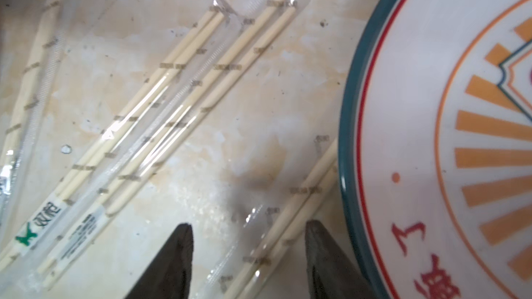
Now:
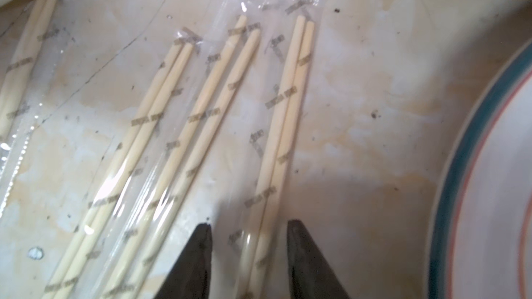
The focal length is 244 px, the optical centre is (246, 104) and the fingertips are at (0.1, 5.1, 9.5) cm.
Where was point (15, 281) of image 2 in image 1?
[53, 171]
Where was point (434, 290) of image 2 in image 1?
[342, 151]
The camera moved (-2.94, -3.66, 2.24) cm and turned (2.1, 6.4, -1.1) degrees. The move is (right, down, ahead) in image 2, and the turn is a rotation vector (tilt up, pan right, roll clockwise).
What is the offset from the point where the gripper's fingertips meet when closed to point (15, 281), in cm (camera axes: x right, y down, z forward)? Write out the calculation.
Match in image 1: (53, 171)
Lens distortion: small
Corrected for the turn = (53, 171) rotated by (-2.1, -6.4, 1.1) degrees = (0, 184)
Shift in y = 184 − 281 = -97 px
Pixels from centre = 184 − 104 = 80 px
Depth = (focal length × move down − pixels from centre × move ahead) / shift = (244 × (-3.66) − 80 × 2.24) / (-97) = (-893.04 − 179.2) / (-97) = -1072.24 / (-97) = 11.1 cm
Right of the camera ≈ -10.6 cm
Down from the camera ≈ 7.6 cm
Offset = (right, down, depth) − fingertips = (-10.6, 7.6, 11.1) − (0.1, 5.1, 9.5) = (-10.7, 2.5, 1.6) cm
Between the fingers? no
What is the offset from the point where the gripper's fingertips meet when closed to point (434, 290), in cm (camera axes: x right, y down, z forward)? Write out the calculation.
Match in image 1: (342, 151)
Lens distortion: small
Corrected for the turn = (342, 151) rotated by (-2.1, -6.4, 1.1) degrees = (311, 160)
Shift in y = 160 − 290 = -130 px
Pixels from centre = 160 − 104 = 56 px
Depth = (focal length × move down − pixels from centre × move ahead) / shift = (244 × (-3.66) − 56 × 2.24) / (-130) = (-893.04 − 125.44) / (-130) = -1018.48 / (-130) = 7.8 cm
Right of the camera ≈ 6.1 cm
Down from the camera ≈ 5.6 cm
Offset = (right, down, depth) − fingertips = (6.1, 5.6, 7.8) − (0.1, 5.1, 9.5) = (6.0, 0.5, -1.7) cm
Between the fingers? no
